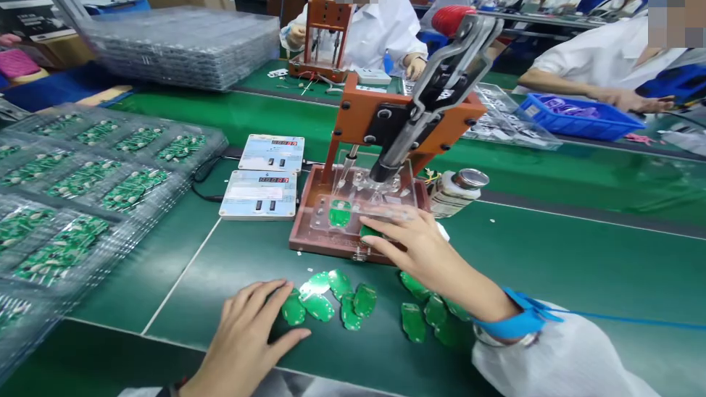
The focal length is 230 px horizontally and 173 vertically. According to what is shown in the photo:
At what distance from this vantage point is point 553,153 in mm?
739

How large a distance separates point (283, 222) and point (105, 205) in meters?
0.279

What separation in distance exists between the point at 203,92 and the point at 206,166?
459 millimetres

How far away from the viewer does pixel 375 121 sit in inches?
8.37

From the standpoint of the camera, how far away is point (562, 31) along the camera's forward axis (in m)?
3.306

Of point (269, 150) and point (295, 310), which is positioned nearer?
point (295, 310)

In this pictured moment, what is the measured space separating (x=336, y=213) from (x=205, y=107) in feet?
2.366

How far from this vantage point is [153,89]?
604mm

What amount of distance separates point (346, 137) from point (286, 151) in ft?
0.767

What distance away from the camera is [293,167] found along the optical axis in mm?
409

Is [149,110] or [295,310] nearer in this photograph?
[295,310]

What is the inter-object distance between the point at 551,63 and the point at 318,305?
133.1 centimetres

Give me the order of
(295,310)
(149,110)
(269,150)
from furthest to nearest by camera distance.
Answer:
(149,110) → (269,150) → (295,310)

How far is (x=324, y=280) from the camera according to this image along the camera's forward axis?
33.0cm

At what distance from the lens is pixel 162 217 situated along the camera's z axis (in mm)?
330

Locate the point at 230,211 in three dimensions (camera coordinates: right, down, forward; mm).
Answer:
(-191, 27, 332)

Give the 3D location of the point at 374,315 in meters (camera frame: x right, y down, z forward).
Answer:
(0.023, 0.192, 0.327)

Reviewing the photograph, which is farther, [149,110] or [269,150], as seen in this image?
[149,110]

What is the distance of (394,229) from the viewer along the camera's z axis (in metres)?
0.273

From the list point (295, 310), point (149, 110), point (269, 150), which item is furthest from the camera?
point (149, 110)

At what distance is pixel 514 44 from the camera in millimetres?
3980

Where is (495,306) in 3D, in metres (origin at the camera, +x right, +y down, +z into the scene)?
(0.126, 0.127, 0.253)

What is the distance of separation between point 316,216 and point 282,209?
0.072m
